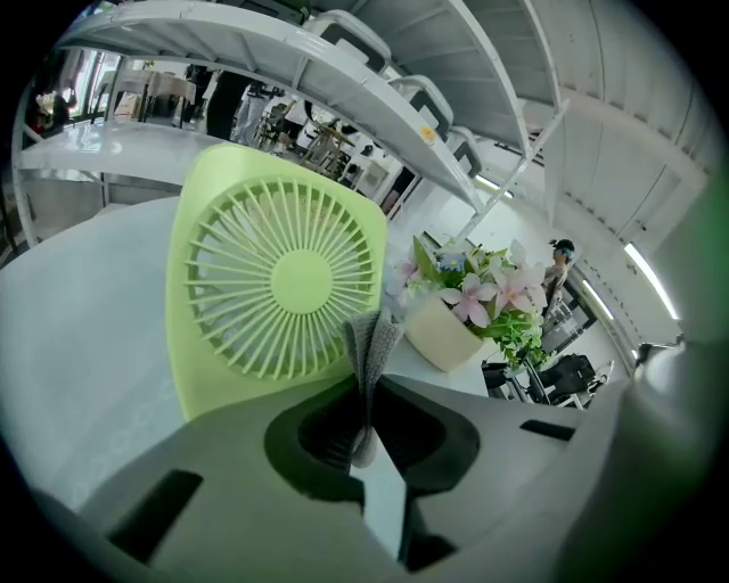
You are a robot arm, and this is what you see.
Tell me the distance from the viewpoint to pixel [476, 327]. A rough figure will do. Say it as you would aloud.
twenty-one centimetres
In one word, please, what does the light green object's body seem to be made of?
Plastic
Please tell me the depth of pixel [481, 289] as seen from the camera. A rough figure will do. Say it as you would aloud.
nineteen centimetres
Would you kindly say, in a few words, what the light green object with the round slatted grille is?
A small fan
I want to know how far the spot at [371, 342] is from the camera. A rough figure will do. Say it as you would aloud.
nine centimetres
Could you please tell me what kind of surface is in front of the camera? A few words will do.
A smooth white tabletop
